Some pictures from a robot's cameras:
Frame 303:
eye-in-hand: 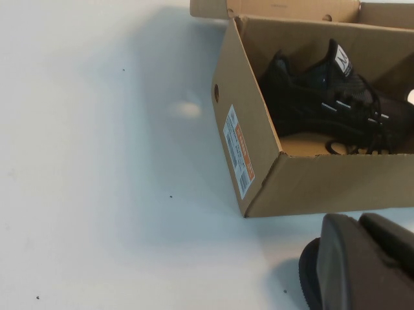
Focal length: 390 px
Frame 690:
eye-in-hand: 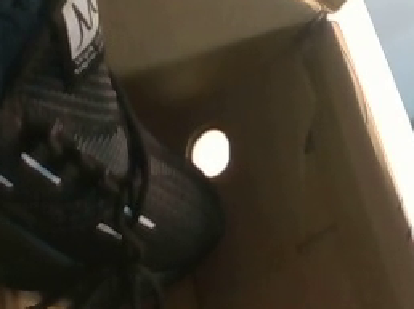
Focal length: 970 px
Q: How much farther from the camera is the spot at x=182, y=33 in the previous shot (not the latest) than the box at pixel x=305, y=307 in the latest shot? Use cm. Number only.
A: 18.3
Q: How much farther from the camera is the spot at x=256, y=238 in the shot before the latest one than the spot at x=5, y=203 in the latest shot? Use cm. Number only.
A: 8.9
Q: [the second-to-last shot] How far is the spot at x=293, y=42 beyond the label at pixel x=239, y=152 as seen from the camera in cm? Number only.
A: 6.9
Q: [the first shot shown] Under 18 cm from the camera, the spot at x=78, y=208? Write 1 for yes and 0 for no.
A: 0
